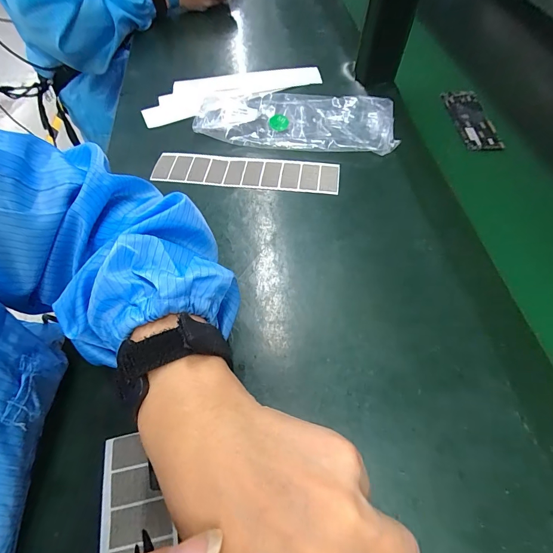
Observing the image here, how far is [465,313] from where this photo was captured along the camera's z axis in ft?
0.97

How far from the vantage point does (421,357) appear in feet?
0.91

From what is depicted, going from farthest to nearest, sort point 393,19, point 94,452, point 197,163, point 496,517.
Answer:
point 393,19, point 197,163, point 94,452, point 496,517

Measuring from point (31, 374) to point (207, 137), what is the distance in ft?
1.06

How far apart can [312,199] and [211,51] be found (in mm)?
367

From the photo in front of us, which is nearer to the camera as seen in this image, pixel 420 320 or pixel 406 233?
pixel 420 320

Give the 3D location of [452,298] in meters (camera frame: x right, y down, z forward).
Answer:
(0.153, 0.019, 0.304)

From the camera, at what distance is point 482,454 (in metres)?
0.24

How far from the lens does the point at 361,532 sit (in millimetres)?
123

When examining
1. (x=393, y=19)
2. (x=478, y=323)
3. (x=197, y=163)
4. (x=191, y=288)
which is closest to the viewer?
(x=191, y=288)

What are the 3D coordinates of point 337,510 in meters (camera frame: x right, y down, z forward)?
(0.022, 0.084, 0.124)

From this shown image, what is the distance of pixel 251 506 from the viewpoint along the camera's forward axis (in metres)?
0.13

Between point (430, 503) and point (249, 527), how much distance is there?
0.16 m

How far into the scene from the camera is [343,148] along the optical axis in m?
0.40

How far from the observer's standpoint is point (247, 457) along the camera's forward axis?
13.7cm

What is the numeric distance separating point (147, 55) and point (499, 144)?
0.55m

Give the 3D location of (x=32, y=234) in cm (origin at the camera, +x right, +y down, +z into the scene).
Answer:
(-15.0, -2.6, 20.1)

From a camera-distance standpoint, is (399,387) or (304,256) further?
(304,256)

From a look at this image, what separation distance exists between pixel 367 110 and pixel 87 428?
450 mm

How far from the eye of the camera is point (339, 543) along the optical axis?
0.12 meters

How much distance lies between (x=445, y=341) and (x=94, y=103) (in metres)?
0.85

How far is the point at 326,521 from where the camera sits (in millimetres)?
122
